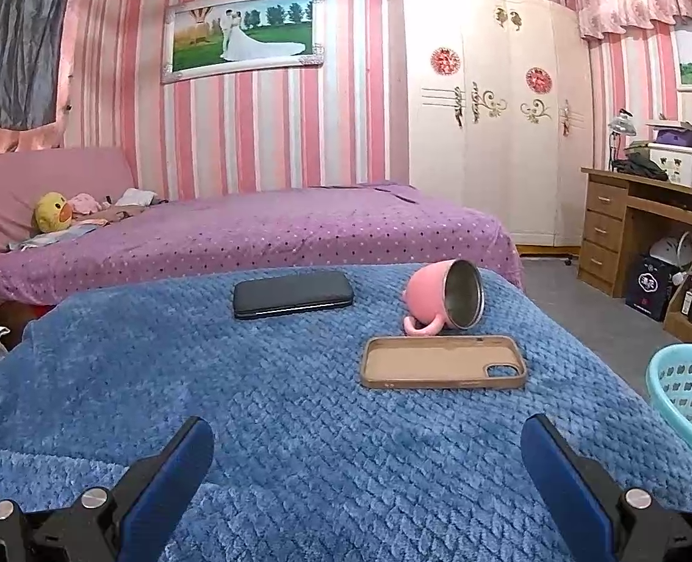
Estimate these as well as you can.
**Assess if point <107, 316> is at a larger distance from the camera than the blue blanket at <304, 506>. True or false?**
True

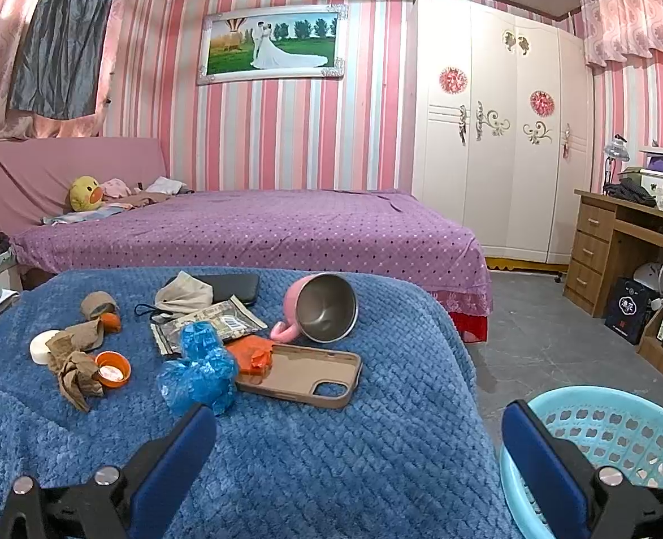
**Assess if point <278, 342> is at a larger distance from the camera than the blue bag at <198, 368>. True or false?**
True

